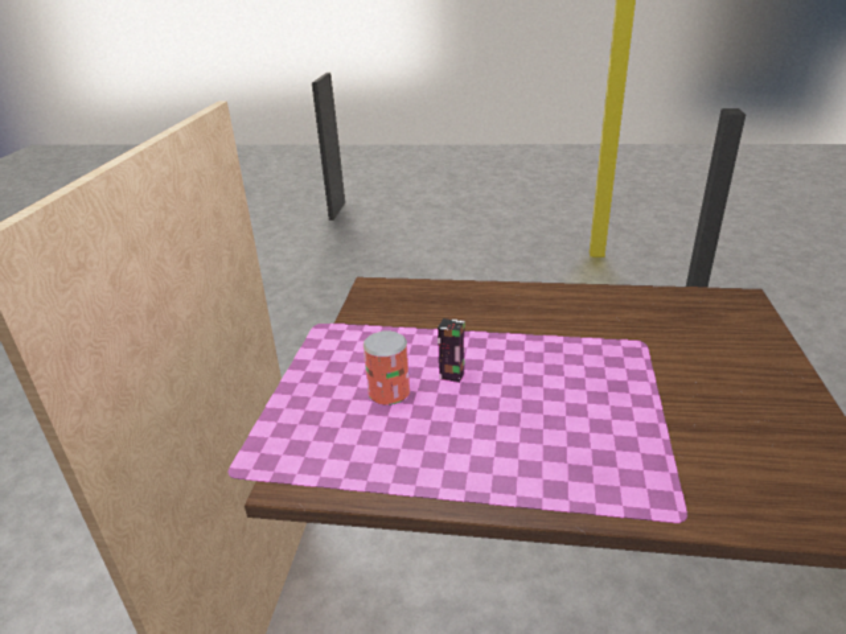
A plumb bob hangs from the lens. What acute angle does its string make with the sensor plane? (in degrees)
roughly 31 degrees

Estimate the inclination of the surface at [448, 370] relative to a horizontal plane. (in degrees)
roughly 90 degrees

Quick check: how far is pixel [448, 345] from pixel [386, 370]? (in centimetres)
roughly 12.4 cm

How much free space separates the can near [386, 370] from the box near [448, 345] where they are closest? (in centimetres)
roughly 5.8 cm

